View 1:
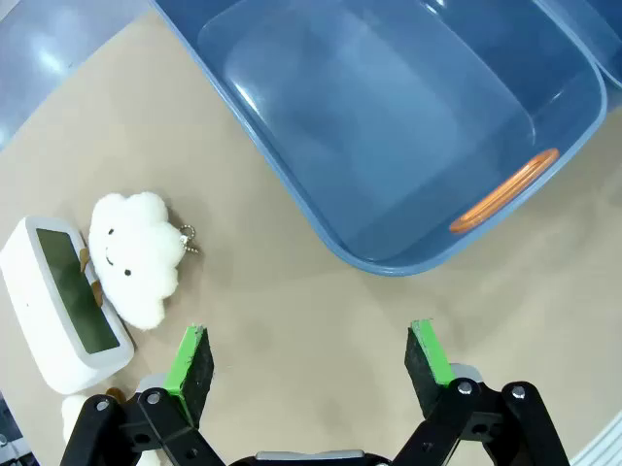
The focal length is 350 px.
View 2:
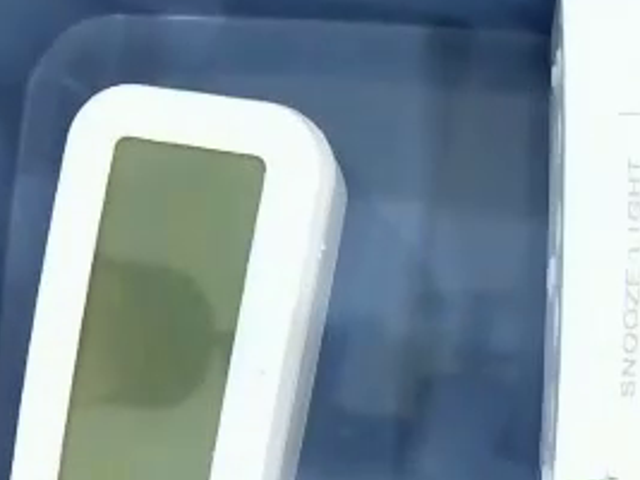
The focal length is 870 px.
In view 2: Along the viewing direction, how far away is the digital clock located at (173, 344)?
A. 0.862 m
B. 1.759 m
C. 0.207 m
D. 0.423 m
C. 0.207 m
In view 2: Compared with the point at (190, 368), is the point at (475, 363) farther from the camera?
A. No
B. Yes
B. Yes
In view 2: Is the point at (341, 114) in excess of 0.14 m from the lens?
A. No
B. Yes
B. Yes
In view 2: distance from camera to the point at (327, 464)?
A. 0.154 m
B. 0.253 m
B. 0.253 m
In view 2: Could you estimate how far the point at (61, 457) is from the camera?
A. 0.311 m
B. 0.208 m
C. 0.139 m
B. 0.208 m
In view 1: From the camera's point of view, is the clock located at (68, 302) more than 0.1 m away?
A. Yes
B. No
A. Yes
